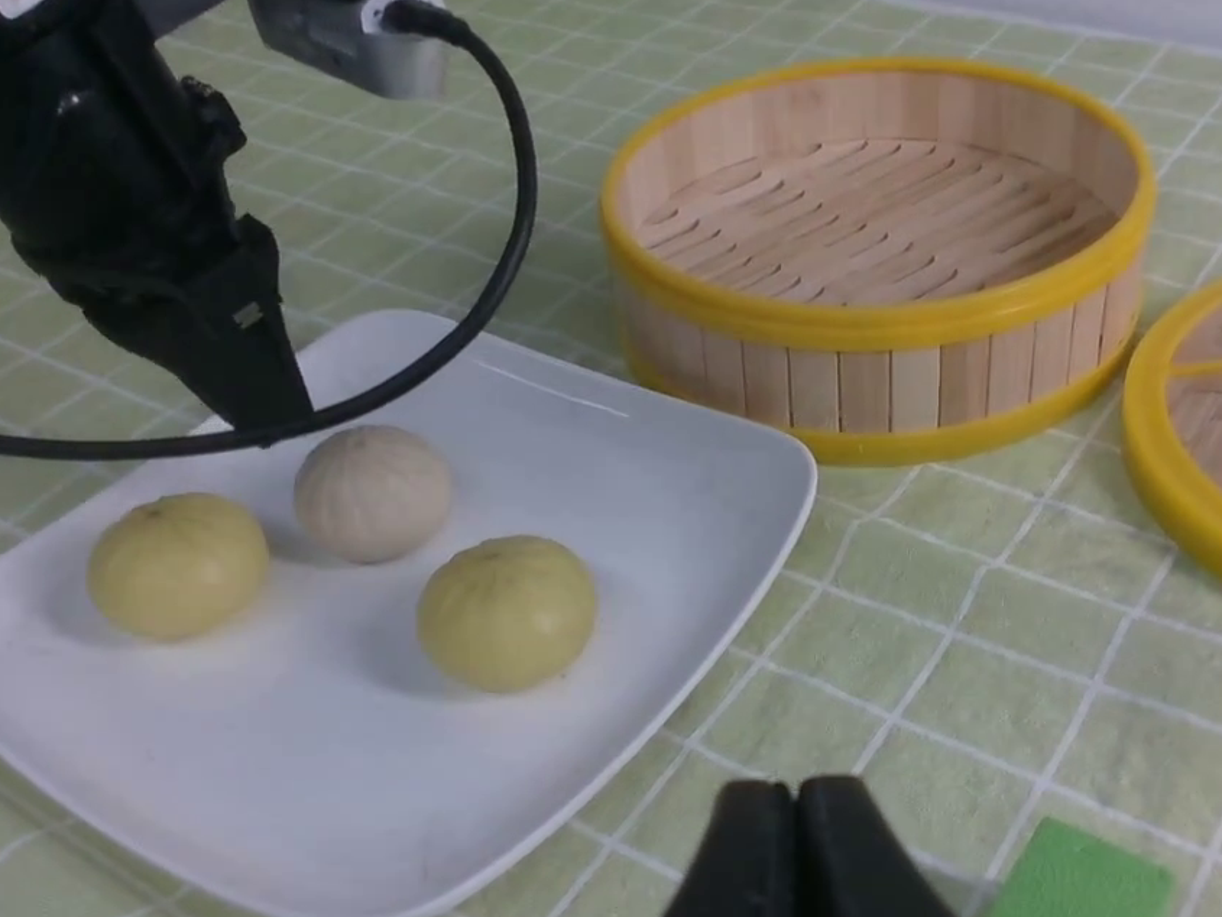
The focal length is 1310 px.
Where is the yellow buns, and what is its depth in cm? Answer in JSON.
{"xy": [180, 563], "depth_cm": 41.9}
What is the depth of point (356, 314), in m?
0.61
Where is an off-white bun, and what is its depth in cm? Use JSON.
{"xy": [372, 492], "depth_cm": 44.0}
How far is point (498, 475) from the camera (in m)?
0.51
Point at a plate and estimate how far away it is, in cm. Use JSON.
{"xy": [593, 470], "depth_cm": 50.2}
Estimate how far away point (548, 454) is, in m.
0.51
